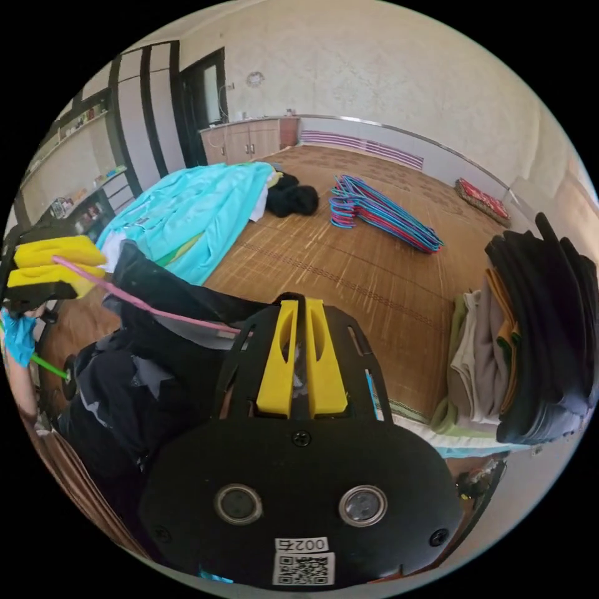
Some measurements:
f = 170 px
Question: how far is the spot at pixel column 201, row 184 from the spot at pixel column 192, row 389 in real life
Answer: 79.1 cm

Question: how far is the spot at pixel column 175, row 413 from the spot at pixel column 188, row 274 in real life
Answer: 31.5 cm

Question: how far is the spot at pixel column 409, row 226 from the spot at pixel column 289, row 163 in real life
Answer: 110.9 cm

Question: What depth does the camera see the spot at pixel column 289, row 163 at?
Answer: 109.2 cm

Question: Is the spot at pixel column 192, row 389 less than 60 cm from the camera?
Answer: yes

